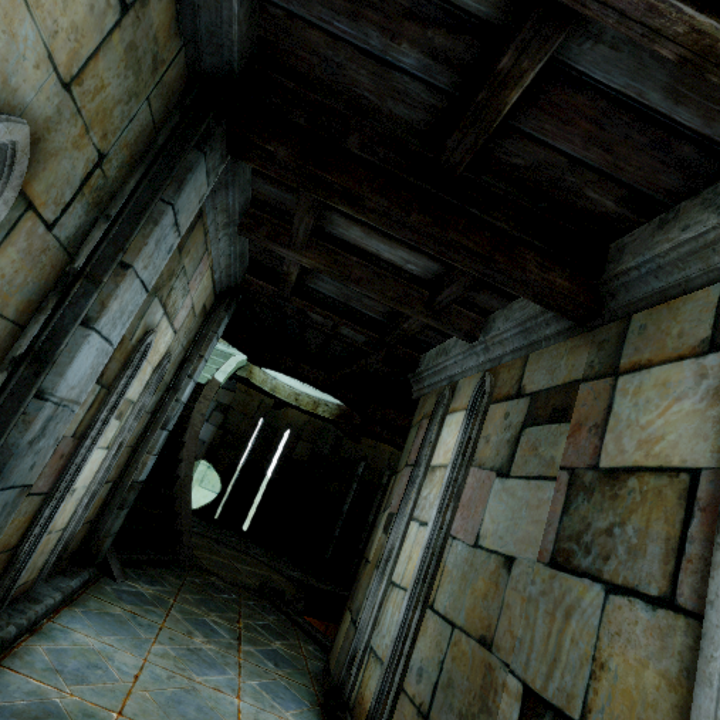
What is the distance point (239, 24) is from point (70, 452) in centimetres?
327

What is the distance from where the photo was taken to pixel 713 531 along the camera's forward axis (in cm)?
213

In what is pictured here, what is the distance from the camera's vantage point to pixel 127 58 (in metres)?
1.96

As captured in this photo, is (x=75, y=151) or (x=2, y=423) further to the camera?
(x=2, y=423)

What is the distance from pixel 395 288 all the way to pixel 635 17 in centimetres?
323

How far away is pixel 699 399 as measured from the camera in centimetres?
247

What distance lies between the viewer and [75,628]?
4057 mm

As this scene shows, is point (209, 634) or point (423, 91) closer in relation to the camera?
point (423, 91)

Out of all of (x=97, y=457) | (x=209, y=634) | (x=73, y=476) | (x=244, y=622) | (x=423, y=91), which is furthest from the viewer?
(x=244, y=622)

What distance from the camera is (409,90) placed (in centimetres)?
286

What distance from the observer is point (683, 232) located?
9.30 feet

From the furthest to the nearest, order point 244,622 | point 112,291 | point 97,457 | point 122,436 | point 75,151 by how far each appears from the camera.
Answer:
1. point 244,622
2. point 122,436
3. point 97,457
4. point 112,291
5. point 75,151

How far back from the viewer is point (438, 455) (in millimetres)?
5219

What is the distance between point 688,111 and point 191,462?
28.6 ft

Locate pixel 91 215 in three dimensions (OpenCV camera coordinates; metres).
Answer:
(-1.42, -0.77, 2.26)

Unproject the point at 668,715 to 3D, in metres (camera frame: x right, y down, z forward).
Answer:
(1.21, 1.41, 1.98)

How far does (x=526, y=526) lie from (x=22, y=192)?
3473mm

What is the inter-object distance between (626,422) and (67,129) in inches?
129

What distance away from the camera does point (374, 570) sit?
548cm

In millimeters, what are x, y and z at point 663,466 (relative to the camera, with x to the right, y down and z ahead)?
(1539, 539, 2492)

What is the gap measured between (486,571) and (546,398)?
4.55 ft

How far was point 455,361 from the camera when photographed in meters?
5.68

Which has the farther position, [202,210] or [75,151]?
[202,210]
